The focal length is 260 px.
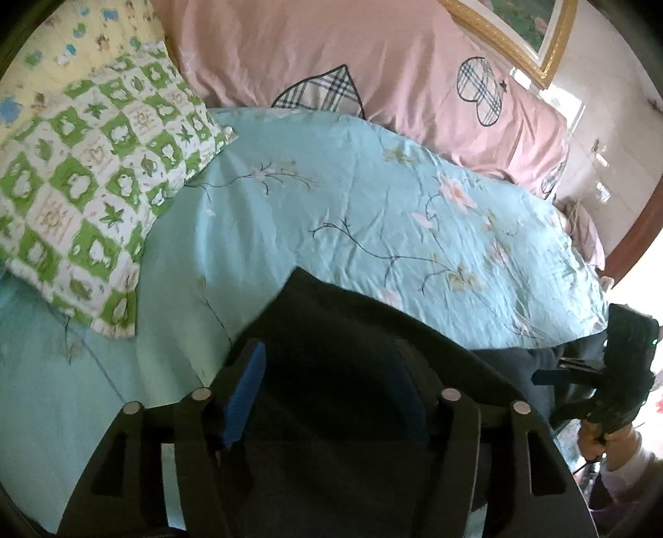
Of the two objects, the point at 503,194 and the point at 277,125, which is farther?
the point at 503,194

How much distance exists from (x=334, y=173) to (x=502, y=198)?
47.1cm

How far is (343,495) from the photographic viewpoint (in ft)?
0.432

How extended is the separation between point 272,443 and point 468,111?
0.678 metres

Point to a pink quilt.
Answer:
(352, 54)

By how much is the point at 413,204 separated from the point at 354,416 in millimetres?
335

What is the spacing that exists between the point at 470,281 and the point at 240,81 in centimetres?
48.9

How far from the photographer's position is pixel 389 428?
17.1cm

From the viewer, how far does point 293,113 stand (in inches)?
14.75

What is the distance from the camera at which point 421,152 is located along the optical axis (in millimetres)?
469

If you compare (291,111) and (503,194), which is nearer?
(291,111)

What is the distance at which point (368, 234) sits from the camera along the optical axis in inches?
12.26

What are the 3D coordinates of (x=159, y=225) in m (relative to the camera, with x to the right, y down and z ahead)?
(-0.182, -0.059, 0.235)

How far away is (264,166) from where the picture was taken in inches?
13.04

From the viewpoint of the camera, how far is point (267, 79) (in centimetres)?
33.0

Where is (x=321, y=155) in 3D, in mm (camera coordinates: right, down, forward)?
(-6, -193, 369)

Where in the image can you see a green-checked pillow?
(86,182)

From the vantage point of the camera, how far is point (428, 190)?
428mm

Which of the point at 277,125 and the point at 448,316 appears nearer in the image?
the point at 448,316
